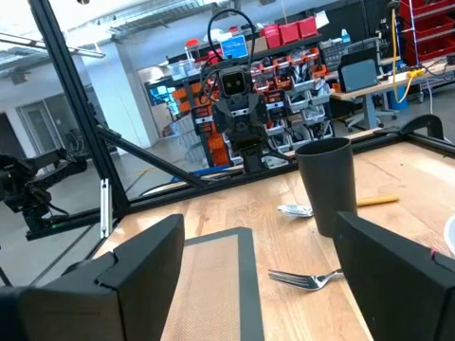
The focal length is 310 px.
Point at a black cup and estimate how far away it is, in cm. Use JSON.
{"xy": [324, 156], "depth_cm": 39.5}
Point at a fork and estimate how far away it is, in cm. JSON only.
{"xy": [312, 283], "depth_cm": 35.9}
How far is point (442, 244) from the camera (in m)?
0.36
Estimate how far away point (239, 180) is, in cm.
76.8
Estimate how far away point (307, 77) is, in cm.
220.6
